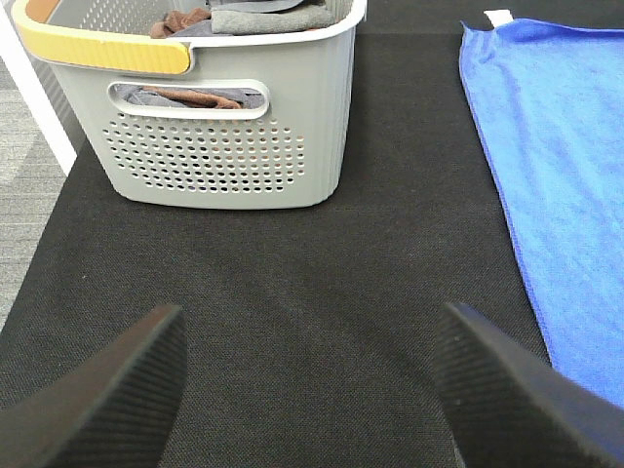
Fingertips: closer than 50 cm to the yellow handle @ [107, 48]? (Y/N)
Y.

